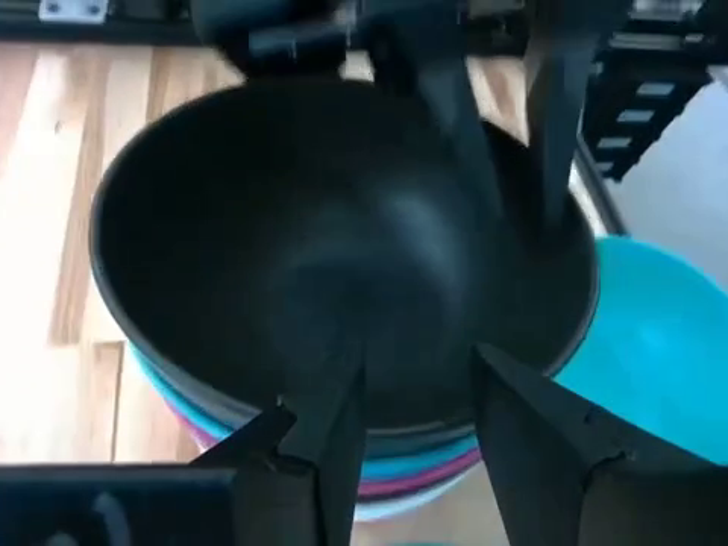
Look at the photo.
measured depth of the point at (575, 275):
6in
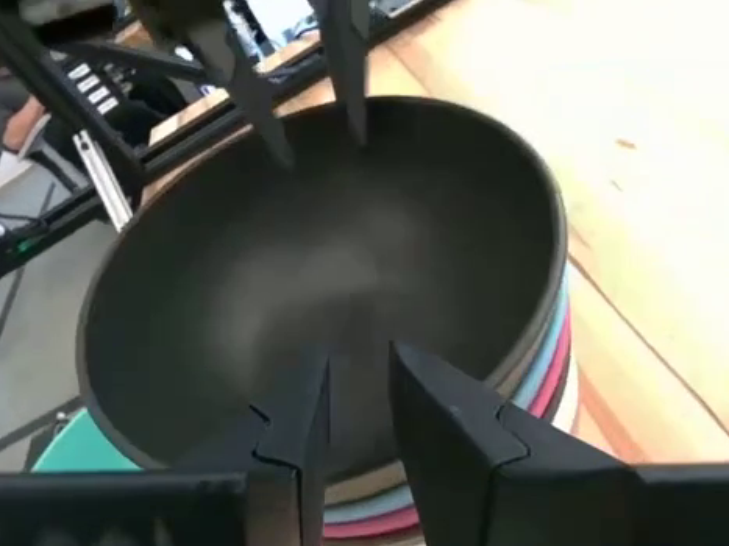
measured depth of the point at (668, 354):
11in
